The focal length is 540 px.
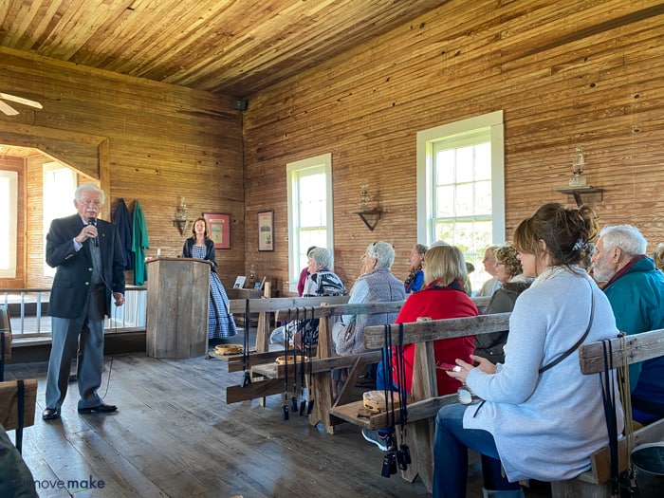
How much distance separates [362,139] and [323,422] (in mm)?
4126

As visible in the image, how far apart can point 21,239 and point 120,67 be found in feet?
13.7

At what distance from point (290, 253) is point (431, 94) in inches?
128

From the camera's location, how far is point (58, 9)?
228 inches

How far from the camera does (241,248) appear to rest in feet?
29.7

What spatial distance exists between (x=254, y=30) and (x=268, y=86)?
204 centimetres

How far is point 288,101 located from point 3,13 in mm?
3619

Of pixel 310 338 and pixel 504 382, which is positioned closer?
pixel 504 382

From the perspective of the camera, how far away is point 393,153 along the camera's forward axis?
6352 millimetres

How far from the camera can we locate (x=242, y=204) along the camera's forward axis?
9023 mm

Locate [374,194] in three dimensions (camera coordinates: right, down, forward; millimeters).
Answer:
(513, -658, 6613)

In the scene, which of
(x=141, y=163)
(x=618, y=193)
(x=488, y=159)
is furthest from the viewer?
(x=141, y=163)

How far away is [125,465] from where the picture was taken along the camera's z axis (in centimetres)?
290

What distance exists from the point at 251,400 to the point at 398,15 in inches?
172

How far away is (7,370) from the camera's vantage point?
5336mm

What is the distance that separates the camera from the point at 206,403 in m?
4.11

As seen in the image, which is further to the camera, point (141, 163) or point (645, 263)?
point (141, 163)

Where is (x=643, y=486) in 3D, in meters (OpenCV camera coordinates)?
(1.49, 1.14, 2.61)

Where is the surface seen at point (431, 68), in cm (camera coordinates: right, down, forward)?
(107, -195, 588)

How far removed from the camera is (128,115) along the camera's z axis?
7828mm

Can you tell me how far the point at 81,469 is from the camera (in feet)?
9.34

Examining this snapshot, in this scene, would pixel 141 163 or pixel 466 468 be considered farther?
pixel 141 163

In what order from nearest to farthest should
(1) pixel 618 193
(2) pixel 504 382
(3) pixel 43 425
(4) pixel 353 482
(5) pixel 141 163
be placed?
1. (2) pixel 504 382
2. (4) pixel 353 482
3. (3) pixel 43 425
4. (1) pixel 618 193
5. (5) pixel 141 163
